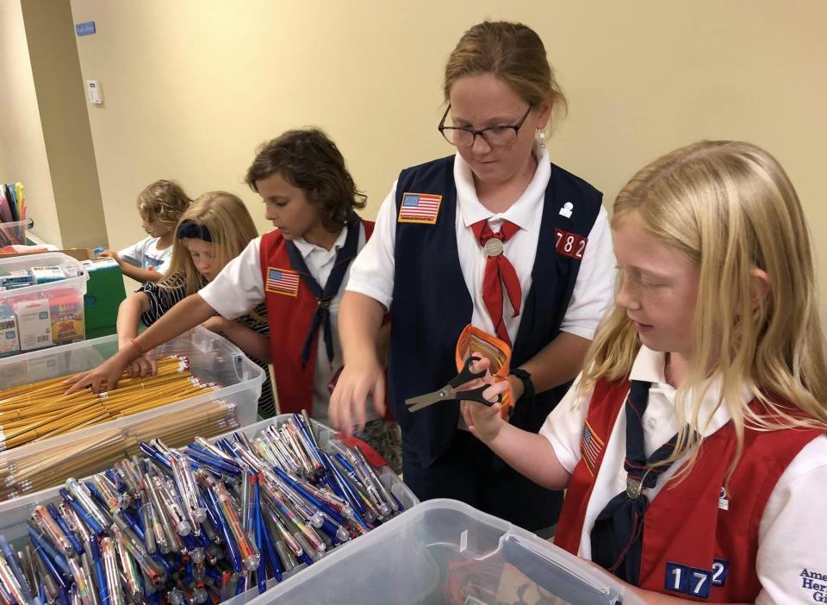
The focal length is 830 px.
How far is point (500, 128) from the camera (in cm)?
140.9
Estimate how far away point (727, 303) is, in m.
1.07
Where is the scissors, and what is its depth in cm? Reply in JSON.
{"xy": [452, 390], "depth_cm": 121.8}
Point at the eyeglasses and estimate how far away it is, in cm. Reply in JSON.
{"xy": [486, 134], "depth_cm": 141.7}
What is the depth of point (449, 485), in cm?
166.8
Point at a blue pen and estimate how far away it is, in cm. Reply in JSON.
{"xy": [258, 539], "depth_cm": 116.3}
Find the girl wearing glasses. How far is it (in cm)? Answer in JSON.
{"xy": [478, 274], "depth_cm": 152.0}
